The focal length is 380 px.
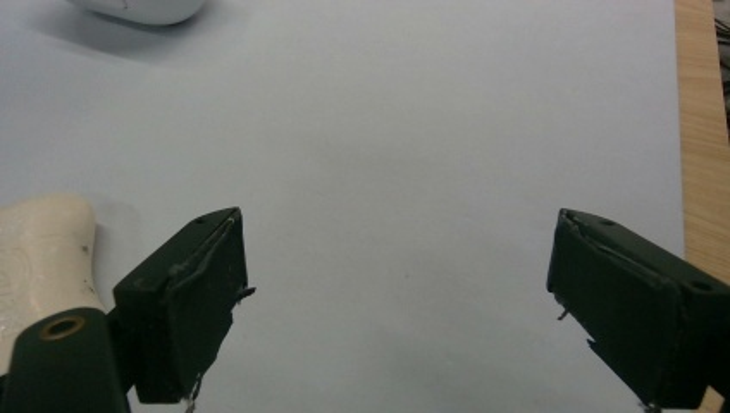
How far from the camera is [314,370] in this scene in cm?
14.6

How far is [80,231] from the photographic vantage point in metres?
0.160

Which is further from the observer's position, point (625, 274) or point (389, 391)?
point (389, 391)

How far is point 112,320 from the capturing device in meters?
0.064

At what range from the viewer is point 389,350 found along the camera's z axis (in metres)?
0.150

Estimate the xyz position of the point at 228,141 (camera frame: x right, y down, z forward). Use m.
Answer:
(-0.079, -0.037, 0.216)

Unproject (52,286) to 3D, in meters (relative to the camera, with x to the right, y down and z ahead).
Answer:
(-0.115, 0.030, 0.137)

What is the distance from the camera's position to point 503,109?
0.747ft

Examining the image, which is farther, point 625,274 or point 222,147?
point 222,147

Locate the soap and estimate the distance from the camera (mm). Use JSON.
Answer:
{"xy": [43, 258], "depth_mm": 143}

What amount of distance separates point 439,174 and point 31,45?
1.009 ft

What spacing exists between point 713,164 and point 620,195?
67 mm

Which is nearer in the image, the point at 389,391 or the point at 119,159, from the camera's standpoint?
the point at 389,391

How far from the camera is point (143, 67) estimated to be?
255 mm

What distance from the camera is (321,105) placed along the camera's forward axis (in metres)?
0.232

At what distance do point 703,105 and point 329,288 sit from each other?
0.850 ft

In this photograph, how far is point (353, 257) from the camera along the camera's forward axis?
0.173m

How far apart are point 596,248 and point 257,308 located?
13.1 centimetres
